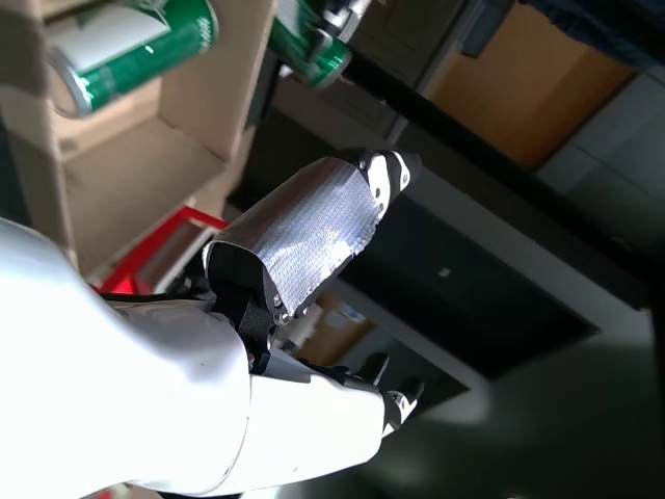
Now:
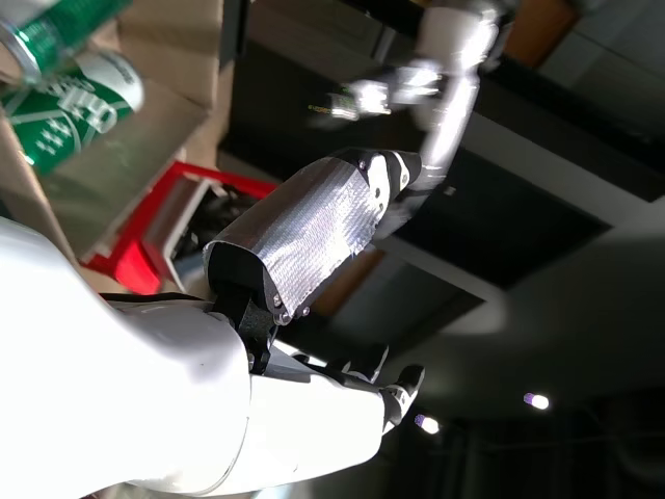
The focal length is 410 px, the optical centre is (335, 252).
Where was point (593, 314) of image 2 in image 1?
[578, 418]
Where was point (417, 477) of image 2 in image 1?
out of view
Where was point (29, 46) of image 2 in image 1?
[88, 89]
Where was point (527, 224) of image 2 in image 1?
[516, 315]
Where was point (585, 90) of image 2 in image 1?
[579, 197]
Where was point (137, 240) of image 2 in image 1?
[131, 277]
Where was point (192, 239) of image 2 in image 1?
[185, 284]
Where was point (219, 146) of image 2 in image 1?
[228, 199]
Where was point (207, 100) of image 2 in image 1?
[226, 154]
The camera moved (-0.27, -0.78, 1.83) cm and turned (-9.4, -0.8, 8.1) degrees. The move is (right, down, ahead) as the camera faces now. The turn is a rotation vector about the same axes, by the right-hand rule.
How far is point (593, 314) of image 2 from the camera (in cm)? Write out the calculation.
In image 1: (578, 418)
Lens distortion: small
With the camera's turn undone = (578, 418) rotated by (9.4, 0.8, -8.1) degrees = (591, 311)
Parallax in y = 311 − 314 = -3 px, too small to triangulate
Depth by eye ≈ 265.9 cm
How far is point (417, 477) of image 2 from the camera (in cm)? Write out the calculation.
In image 1: out of view, so can't triangulate
Depth by eye ≈ 462.8 cm
